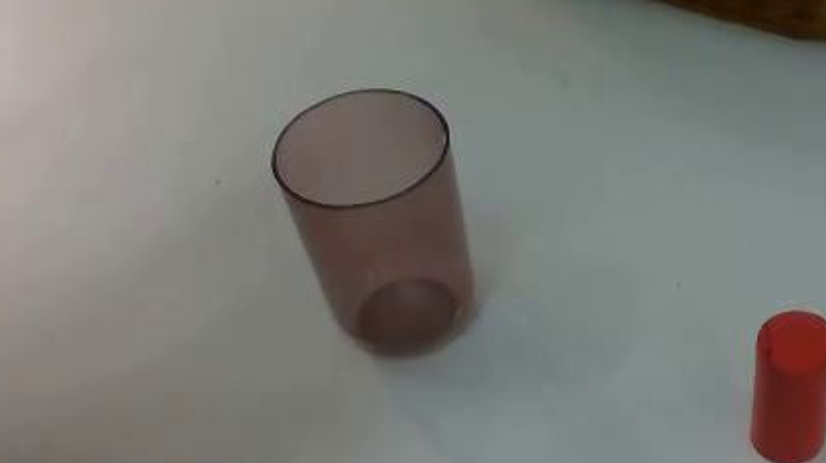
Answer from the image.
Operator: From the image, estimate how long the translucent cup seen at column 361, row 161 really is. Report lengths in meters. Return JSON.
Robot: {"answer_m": 0.110}
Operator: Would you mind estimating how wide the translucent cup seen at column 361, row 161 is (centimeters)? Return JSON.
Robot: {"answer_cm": 6.3}
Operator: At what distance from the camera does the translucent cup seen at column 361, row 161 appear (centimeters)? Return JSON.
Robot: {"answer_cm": 49.9}
